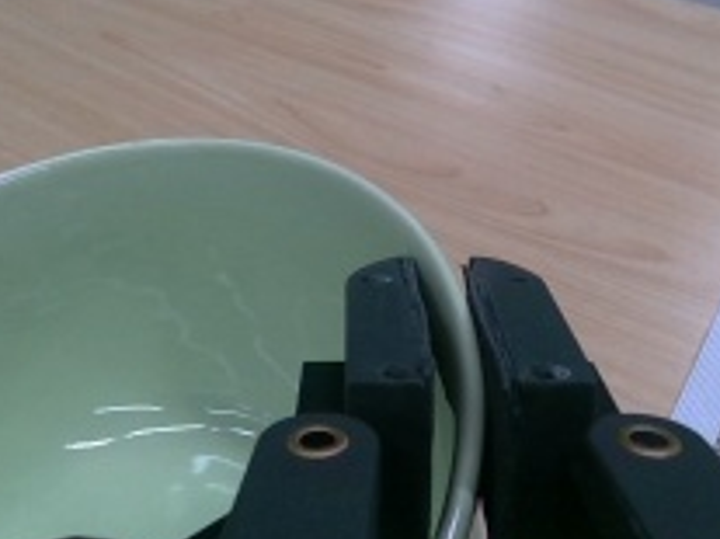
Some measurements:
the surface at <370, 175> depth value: 318 mm.
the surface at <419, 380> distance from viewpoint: 71 mm.
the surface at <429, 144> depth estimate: 337 mm.
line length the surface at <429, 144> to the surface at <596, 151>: 75 mm.
